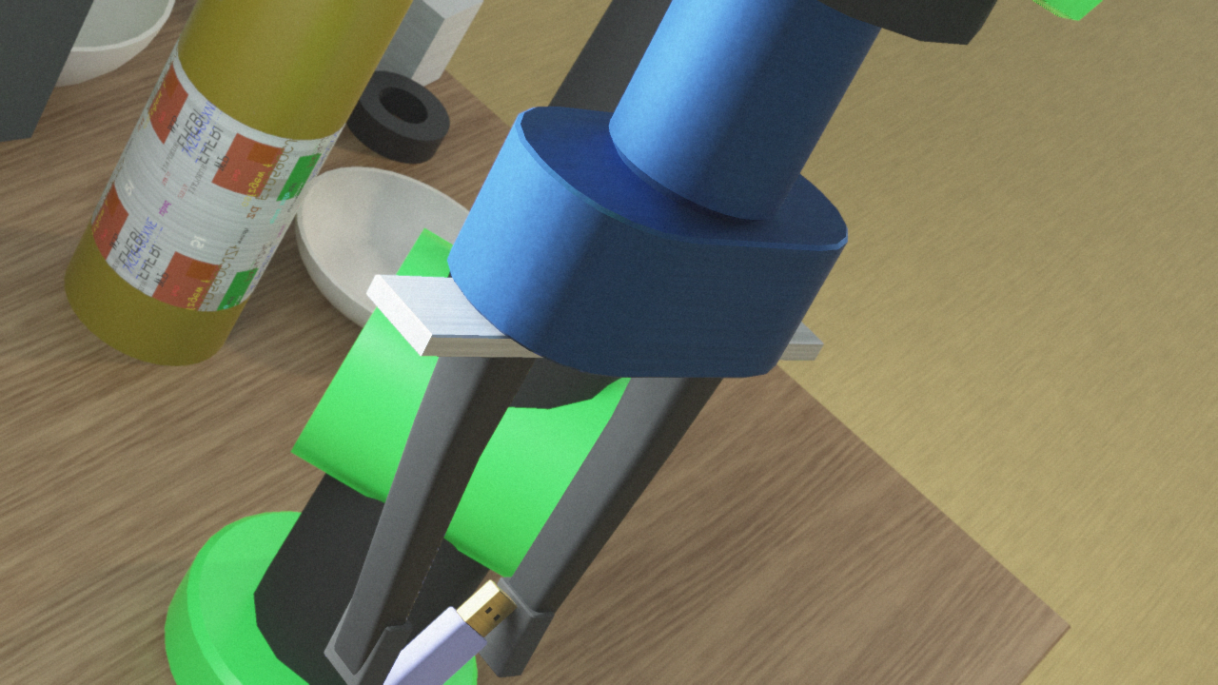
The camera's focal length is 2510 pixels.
- the USB stick seen at x=451, y=639/the point at x=250, y=671 closer to camera: The USB stick seen at x=451, y=639.
- farthest of the point at x=1106, y=217 and the point at x=343, y=303: The point at x=1106, y=217.
- the USB stick seen at x=451, y=639 ↔ the point at x=343, y=303 distance: 0.69 meters.
